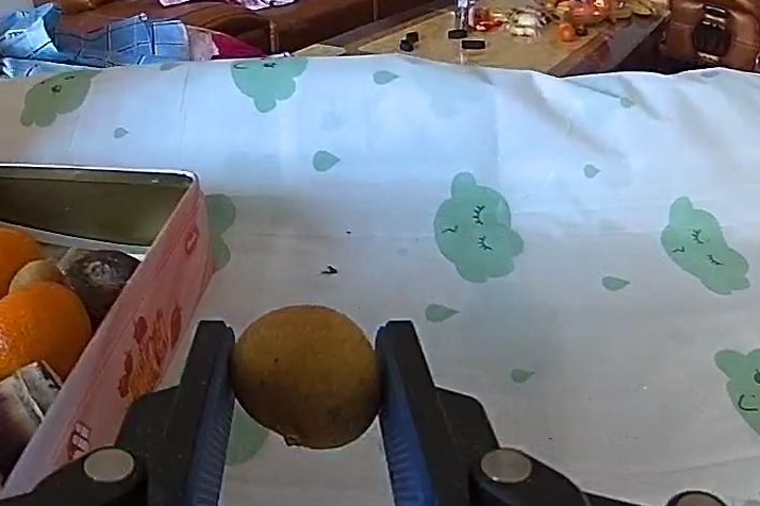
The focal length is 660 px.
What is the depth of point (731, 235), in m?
0.297
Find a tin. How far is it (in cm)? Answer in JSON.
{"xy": [176, 322], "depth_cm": 26.3}
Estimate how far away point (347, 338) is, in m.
0.109
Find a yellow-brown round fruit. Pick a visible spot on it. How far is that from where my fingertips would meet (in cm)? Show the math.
Where the fingertips would meet: at (304, 352), depth: about 12.9 cm
Yellow-brown round fruit: at (306, 376), depth: about 10.4 cm
Forward = object depth - fingertip depth = 10.4 - 12.9 = -2.5 cm
Right of the fingertips: about 0.0 cm
Down from the fingertips: about -0.3 cm
Straight-line distance = sqrt(forward^2 + right^2 + down^2) = sqrt((-2.5)^2 + 0.0^2 + (-0.3)^2) = 2.5 cm
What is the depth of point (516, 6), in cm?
208.1
